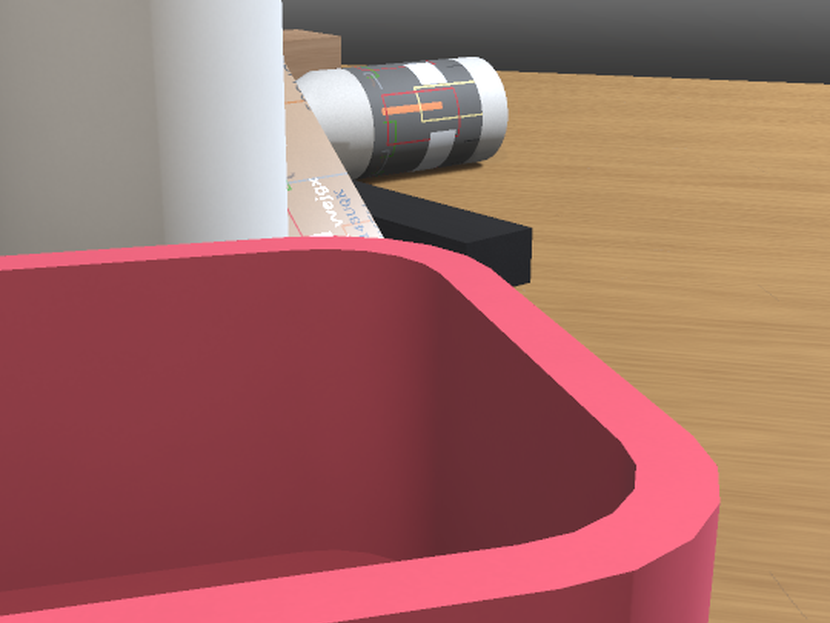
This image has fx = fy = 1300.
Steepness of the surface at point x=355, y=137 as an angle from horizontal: 88 degrees
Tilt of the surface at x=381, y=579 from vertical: 90 degrees
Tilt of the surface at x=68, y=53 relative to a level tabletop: 90 degrees
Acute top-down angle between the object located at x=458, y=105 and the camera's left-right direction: 36 degrees
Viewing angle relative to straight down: 72 degrees
